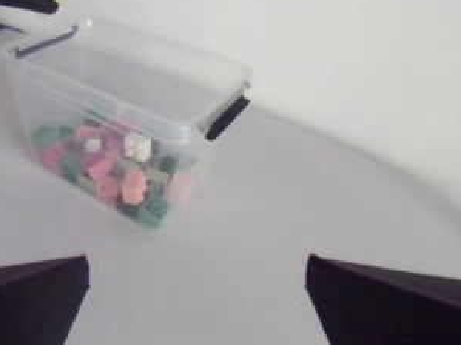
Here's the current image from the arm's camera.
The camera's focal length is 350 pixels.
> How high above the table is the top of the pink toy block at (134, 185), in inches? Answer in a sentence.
Measured up from the table, the highest point of the pink toy block at (134, 185) is at 3.4in.
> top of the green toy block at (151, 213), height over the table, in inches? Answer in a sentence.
The top of the green toy block at (151, 213) is 2.1in above the table.
